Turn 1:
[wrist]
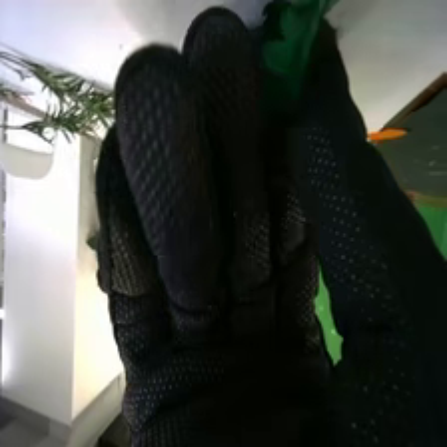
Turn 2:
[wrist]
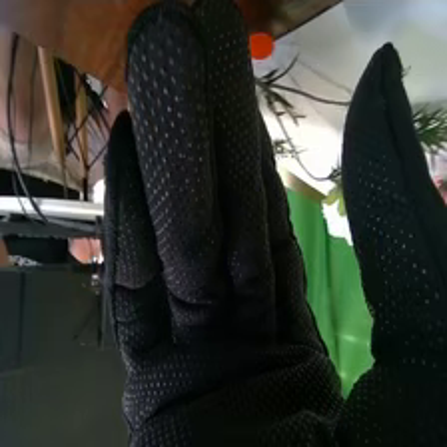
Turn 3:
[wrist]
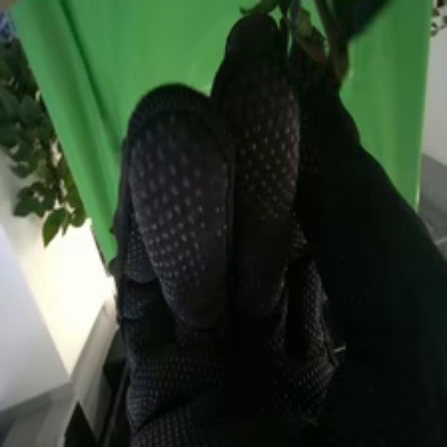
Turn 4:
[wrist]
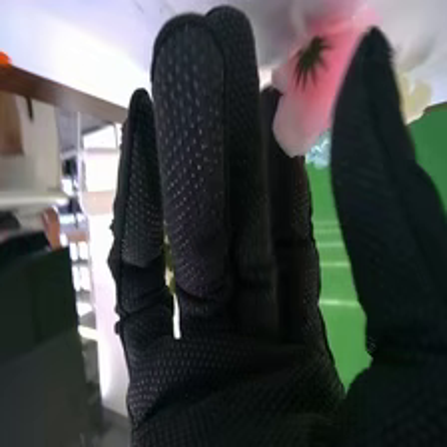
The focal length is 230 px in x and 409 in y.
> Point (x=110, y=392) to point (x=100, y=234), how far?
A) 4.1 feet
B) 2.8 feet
A)
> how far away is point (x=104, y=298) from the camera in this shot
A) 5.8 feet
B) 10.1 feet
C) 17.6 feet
B)
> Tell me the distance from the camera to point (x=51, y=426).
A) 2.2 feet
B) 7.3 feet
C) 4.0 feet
A)
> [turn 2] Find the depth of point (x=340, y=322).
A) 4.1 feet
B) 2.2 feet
A)
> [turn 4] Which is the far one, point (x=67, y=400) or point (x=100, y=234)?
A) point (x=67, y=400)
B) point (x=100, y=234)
B)
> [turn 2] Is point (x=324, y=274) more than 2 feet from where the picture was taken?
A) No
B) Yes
B)
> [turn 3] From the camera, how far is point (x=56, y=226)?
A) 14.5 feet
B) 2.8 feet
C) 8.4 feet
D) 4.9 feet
C)
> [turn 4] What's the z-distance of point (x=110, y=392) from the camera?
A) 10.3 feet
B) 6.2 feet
A)
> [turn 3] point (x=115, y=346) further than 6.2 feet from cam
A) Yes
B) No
A)
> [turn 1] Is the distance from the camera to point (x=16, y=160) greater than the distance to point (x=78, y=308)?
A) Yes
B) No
B)
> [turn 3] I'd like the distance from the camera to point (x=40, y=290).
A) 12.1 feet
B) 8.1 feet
B)
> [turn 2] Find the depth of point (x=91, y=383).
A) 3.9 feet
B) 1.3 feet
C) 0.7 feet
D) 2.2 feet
D)
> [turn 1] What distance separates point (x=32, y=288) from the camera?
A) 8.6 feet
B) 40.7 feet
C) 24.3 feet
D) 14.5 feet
A)
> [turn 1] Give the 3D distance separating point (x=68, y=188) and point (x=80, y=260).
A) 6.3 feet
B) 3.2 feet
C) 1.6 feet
C)
